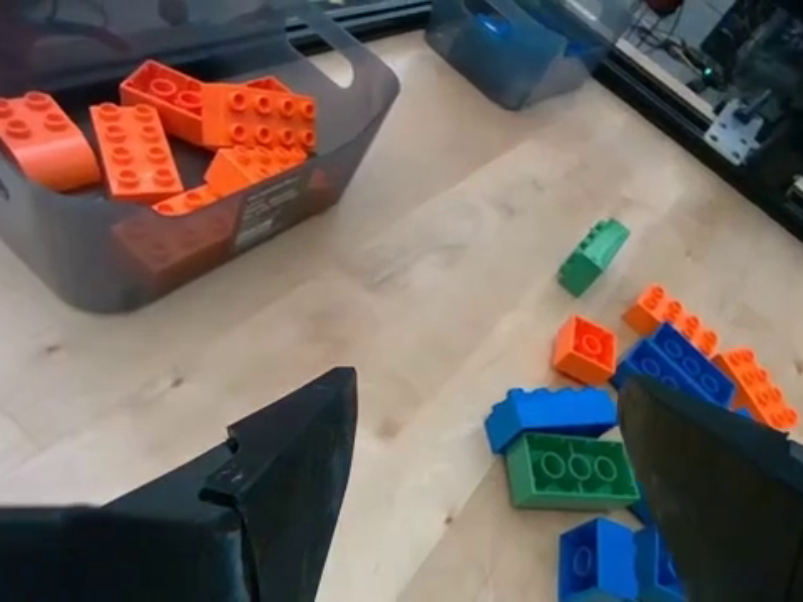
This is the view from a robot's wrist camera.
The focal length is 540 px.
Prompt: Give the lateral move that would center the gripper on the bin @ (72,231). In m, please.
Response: left 0.145

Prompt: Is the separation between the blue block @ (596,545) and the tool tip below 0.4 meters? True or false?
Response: True

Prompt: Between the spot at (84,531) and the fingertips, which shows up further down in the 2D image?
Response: The spot at (84,531)

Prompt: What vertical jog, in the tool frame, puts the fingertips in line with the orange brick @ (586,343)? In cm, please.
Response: down 8.3

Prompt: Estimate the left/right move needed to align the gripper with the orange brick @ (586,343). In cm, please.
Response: right 8.1

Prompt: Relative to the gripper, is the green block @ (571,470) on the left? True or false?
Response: False

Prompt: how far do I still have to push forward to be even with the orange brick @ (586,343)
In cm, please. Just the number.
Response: 21.6

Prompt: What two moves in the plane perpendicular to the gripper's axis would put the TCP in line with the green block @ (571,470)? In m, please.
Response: right 0.056; down 0.116

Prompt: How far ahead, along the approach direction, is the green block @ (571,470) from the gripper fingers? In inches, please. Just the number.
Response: 5.2

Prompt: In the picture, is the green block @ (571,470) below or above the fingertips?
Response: Below

